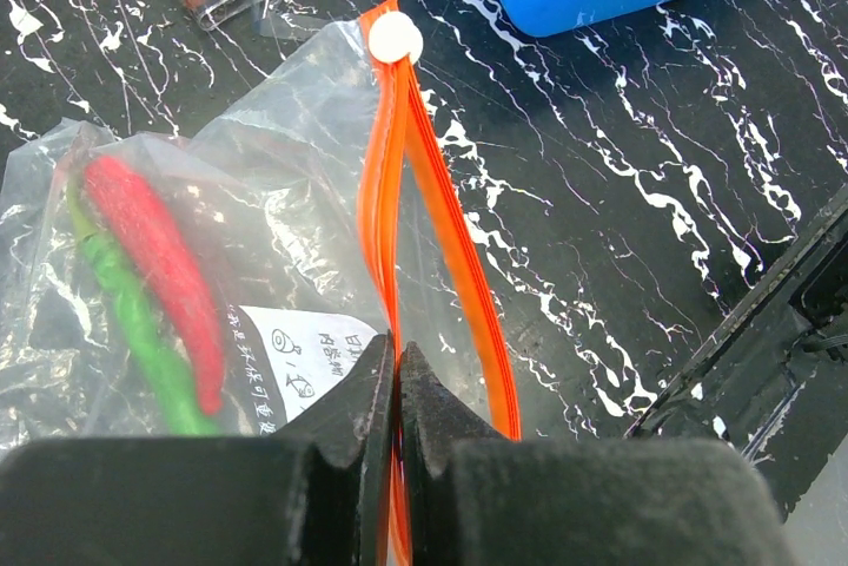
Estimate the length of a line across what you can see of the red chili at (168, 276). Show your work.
Actual size ≈ 15.0 cm
Edges: (105, 155), (222, 380)
Apparent size = √((222 − 105)² + (380 − 155)²) = 254 px
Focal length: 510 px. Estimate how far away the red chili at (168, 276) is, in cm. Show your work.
Depth = focal length × actual size ÷ apparent size = 510 × 15.0 ÷ 254 = 30.1 cm
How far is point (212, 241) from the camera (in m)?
0.31
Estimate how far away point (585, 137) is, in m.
0.39
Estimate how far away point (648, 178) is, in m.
0.40
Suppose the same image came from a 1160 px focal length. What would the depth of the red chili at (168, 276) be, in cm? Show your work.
Depth = focal length × actual size ÷ apparent size = 1160 × 15.0 ÷ 254 = 68.5 cm
